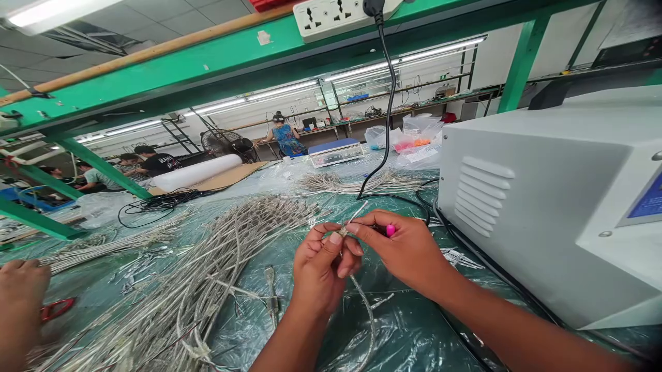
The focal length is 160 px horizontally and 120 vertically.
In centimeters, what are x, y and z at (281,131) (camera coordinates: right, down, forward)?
(-78.6, -110.5, 244.4)

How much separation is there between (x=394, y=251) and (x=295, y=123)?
335.6 centimetres

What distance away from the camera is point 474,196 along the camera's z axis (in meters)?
0.23

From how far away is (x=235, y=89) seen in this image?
630mm

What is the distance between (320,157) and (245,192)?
0.44 metres

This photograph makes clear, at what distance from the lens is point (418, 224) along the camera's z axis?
0.544 ft

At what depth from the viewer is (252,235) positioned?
16.87 inches

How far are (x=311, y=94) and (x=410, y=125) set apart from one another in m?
3.48

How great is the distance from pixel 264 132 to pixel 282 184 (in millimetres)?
2592

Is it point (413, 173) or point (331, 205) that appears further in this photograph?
point (413, 173)

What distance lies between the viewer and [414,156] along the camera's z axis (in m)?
0.68

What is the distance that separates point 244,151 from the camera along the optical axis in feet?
5.03

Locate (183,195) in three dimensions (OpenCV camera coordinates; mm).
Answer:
(-829, 59, 902)

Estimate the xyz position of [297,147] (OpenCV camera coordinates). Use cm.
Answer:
(-59.5, -85.9, 265.7)

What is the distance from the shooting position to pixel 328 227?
22.1 cm

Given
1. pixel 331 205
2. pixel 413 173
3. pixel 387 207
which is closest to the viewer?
pixel 387 207

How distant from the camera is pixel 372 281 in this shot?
0.27 metres

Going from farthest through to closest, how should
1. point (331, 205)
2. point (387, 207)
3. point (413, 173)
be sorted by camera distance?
1. point (413, 173)
2. point (331, 205)
3. point (387, 207)

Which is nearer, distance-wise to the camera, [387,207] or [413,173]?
[387,207]

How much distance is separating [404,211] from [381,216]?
260mm

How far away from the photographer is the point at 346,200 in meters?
0.52

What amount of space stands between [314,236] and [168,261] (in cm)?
51.0
